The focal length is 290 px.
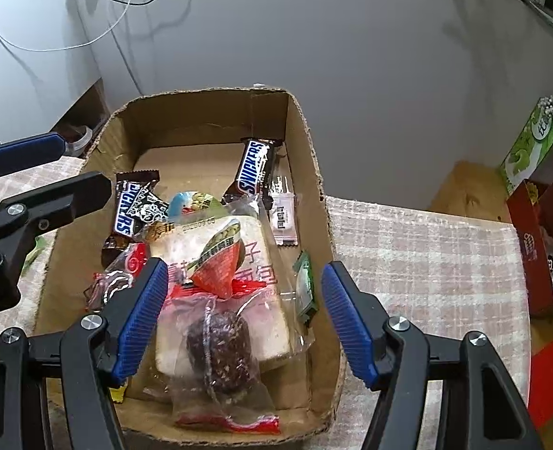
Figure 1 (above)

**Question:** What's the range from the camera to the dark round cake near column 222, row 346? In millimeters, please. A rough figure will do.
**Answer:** 120 mm, roughly.

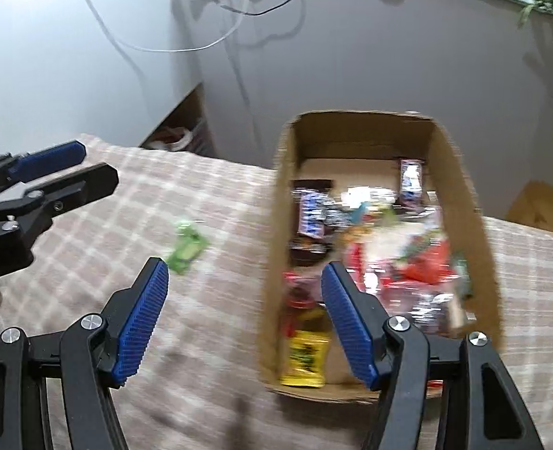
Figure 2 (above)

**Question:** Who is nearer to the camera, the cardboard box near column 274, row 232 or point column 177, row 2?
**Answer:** It looks like the cardboard box near column 274, row 232 is nearer.

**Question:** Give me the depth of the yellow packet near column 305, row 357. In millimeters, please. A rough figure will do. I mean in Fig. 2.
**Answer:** Somewhere near 197 mm.

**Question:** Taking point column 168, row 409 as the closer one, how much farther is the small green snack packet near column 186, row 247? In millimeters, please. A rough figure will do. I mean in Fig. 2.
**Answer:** Estimated 83 mm.

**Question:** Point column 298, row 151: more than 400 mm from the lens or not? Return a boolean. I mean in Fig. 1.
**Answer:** false

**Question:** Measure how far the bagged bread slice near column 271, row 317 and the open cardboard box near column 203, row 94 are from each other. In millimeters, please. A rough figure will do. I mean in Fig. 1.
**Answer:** They're about 192 mm apart.

